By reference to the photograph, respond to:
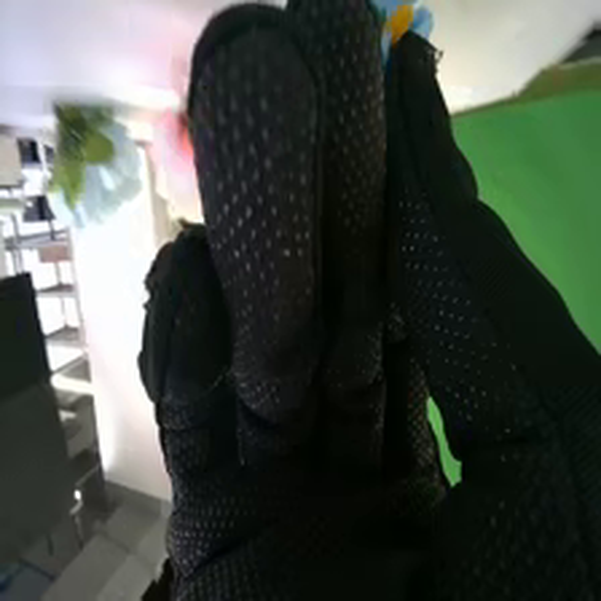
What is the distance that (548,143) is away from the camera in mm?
942

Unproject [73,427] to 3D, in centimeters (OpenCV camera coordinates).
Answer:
(-303.1, 96.0, 396.1)

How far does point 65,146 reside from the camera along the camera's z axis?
0.508 ft

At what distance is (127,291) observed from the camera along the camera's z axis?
290.5 centimetres

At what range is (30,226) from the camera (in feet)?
12.163

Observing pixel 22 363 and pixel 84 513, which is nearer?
pixel 22 363

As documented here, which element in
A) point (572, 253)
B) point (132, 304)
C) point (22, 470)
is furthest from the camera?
point (132, 304)

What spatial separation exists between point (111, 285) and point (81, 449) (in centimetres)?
175.6

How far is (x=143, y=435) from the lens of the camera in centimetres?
306.0

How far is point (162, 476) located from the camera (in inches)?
120.34

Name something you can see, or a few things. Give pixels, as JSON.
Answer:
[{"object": "pale blue flower", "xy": [108, 181]}, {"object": "blue-and-yellow flower", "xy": [406, 22]}]

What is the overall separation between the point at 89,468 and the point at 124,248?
1.856 metres

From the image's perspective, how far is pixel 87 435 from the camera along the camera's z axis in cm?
392.1

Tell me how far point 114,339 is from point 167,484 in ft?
3.215

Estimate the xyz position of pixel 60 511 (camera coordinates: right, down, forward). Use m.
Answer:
(-0.628, 0.309, 0.775)

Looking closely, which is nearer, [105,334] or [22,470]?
[22,470]

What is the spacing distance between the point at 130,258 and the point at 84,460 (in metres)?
1.931

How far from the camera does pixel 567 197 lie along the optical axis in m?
0.945
